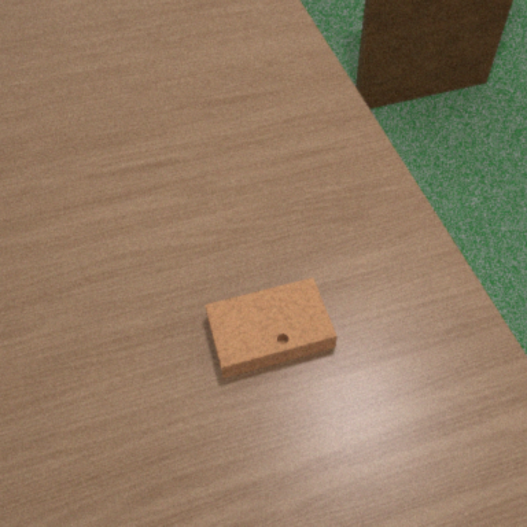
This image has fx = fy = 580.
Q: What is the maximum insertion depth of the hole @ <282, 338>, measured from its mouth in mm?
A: 8
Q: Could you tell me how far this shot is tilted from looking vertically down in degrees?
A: 36
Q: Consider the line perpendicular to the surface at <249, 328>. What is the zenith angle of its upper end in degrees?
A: 0
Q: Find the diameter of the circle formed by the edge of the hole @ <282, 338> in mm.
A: 10
